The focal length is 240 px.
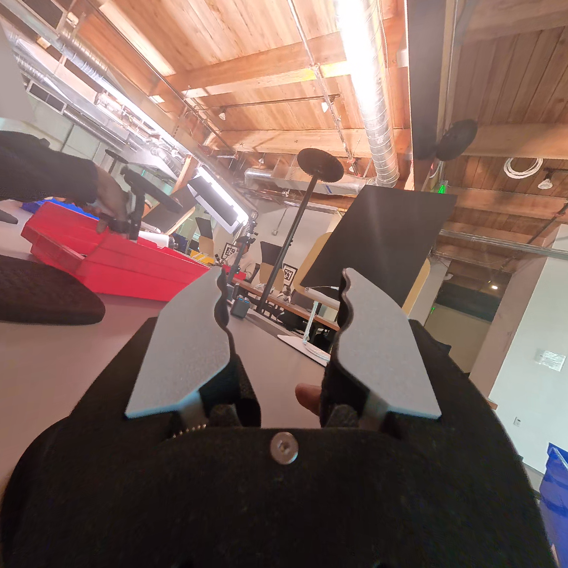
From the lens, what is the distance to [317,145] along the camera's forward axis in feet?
12.521

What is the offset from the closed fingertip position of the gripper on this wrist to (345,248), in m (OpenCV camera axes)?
(0.189, -0.102, 0.593)

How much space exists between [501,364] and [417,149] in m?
3.600

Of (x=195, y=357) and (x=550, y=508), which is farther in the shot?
(x=550, y=508)

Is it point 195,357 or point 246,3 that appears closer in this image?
point 195,357

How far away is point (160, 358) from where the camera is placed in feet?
0.241

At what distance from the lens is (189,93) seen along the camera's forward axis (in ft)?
12.402

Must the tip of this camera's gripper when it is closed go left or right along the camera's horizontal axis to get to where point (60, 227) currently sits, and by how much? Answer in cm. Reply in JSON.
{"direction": "left", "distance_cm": 44.5}

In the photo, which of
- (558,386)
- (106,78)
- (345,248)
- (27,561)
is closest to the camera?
(27,561)

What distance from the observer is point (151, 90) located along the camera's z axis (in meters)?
4.346

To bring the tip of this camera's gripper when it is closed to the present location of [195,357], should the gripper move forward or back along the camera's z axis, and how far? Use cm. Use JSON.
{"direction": "back", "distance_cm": 7.1}

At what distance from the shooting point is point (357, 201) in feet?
2.660

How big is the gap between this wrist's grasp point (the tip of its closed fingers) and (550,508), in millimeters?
324

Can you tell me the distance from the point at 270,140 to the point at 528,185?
394.2cm

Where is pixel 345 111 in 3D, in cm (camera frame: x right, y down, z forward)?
(85.5, -240.8, 333.6)

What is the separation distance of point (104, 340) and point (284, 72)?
3.439m

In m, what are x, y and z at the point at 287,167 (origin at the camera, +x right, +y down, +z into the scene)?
(0.073, -2.116, 4.332)

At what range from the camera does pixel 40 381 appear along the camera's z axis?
17.9cm

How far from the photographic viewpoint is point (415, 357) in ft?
0.246

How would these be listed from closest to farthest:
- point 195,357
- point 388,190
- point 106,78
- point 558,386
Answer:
point 195,357 → point 388,190 → point 558,386 → point 106,78

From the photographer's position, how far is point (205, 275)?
11.5cm

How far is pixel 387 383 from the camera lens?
6.7 centimetres

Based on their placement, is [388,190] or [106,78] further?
[106,78]

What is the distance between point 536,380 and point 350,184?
389.3 cm

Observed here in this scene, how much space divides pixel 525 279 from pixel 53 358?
5.853 meters

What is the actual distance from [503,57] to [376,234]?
280.4cm

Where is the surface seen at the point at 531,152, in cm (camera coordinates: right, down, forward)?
(253.0, -134.0, 243.3)
